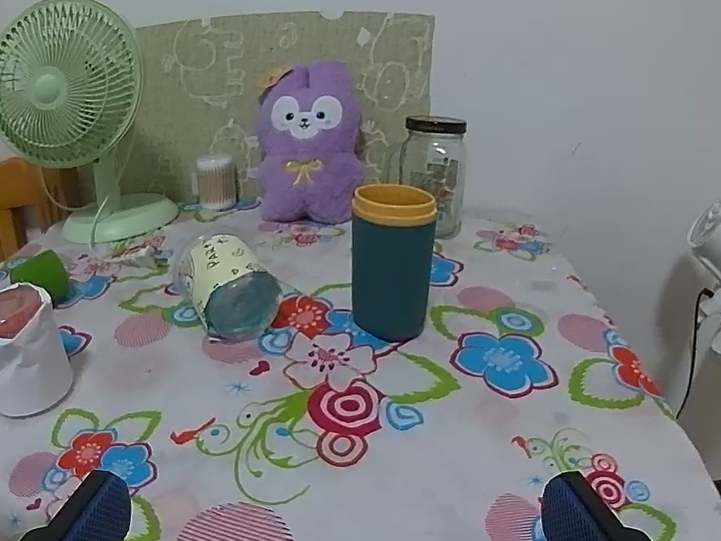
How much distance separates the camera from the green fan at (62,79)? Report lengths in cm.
Its depth is about 43.7cm.

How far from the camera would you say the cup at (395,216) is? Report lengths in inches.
I'd estimate 12.7in.

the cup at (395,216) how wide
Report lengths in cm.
5.7cm

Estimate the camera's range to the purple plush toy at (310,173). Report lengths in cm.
I'd say 58.4cm.

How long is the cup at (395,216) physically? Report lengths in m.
That's around 0.122m.

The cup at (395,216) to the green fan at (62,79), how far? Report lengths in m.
roughly 0.422m

